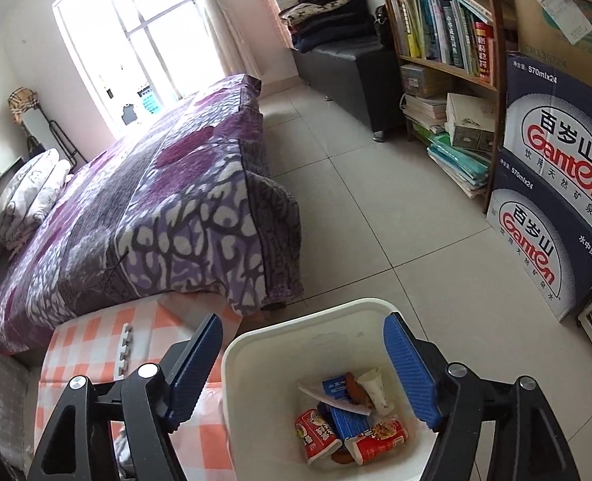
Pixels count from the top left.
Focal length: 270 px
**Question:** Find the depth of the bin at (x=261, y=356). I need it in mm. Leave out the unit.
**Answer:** 328

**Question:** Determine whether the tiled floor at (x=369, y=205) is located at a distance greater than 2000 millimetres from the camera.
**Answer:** Nope

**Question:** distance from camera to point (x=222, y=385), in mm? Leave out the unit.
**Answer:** 274

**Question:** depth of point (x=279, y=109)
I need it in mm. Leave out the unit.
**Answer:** 1672

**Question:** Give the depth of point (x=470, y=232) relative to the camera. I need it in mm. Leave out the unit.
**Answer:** 603

